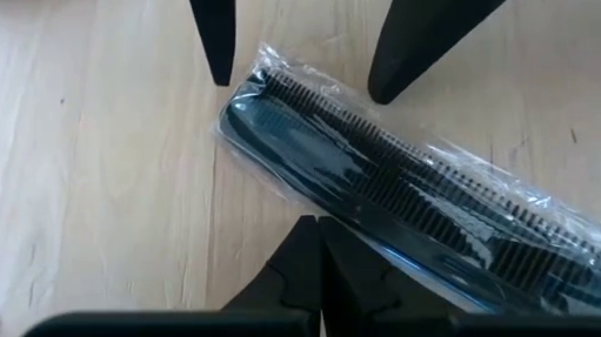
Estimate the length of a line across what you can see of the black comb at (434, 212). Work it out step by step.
Physical size ≈ 2.7 cm
Edge pixels: (409, 260), (458, 170)
Size in pixels = √((458 - 409)² + (260 - 170)²) = 102 px
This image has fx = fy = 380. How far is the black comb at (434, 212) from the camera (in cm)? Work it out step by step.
Distance = focal length · physical size / size in pixels = 380 · 2.7 / 102 = 10.1 cm
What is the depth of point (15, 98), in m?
0.123
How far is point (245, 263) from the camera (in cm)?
10.5
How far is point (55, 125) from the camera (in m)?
0.120
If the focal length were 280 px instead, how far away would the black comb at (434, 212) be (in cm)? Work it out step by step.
Distance = focal length · physical size / size in pixels = 280 · 2.7 / 102 = 7.4 cm
